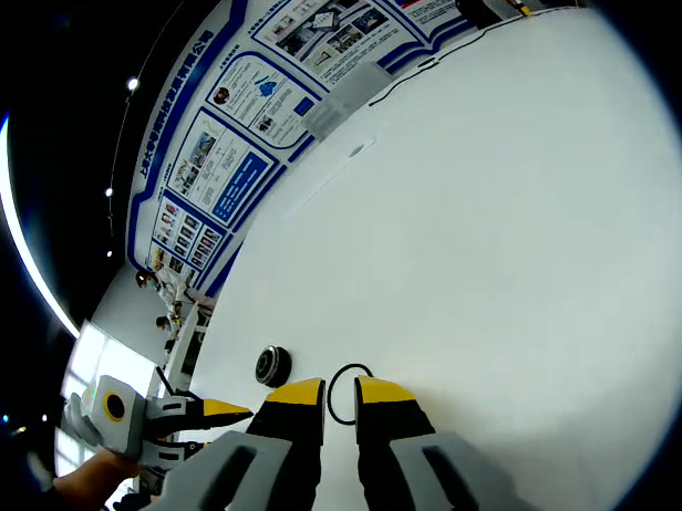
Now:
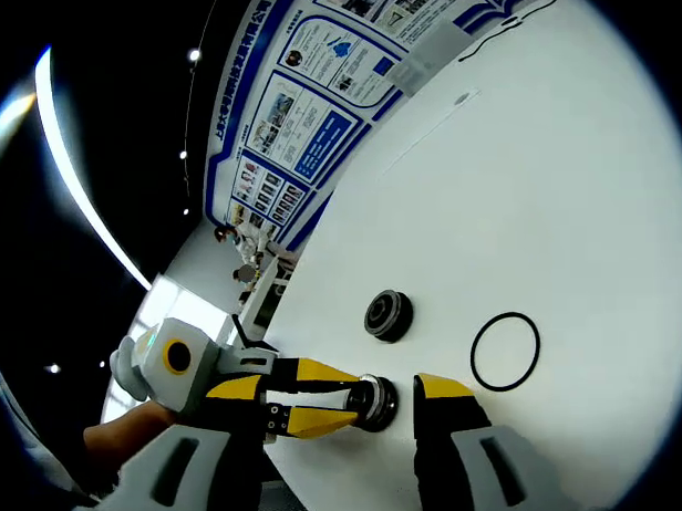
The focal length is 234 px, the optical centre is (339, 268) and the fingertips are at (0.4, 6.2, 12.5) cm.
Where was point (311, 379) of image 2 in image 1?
[213, 414]
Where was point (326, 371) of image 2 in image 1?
[224, 406]
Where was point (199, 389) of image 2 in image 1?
[136, 434]
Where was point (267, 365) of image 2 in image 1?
[182, 408]
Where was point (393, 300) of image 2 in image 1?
[273, 354]
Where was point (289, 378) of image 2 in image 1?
[199, 416]
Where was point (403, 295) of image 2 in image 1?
[282, 349]
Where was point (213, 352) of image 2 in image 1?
[141, 403]
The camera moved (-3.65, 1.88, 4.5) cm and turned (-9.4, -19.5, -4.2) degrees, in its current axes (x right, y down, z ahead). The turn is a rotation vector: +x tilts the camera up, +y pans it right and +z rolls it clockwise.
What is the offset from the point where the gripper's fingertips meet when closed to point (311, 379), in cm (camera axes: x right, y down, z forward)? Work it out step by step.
Match in image 1: (213, 414)
Lens distortion: too large to triangulate
Depth: about 15.5 cm
Right of the camera: about -2.1 cm
Down from the camera: about 8.1 cm
From the fingertips = (right, down, depth) - fingertips = (-2.1, 8.1, 15.5) - (0.4, 6.2, 12.5) = (-2.5, 1.9, 3.0) cm
Between the fingers? no
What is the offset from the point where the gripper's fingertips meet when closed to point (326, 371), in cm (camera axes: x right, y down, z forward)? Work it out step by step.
Match in image 1: (224, 406)
Lens distortion: too large to triangulate
Depth: about 16.1 cm
Right of the camera: about -1.0 cm
Down from the camera: about 7.6 cm
From the fingertips = (right, down, depth) - fingertips = (-1.0, 7.6, 16.1) - (0.4, 6.2, 12.5) = (-1.4, 1.4, 3.6) cm
Between the fingers? no
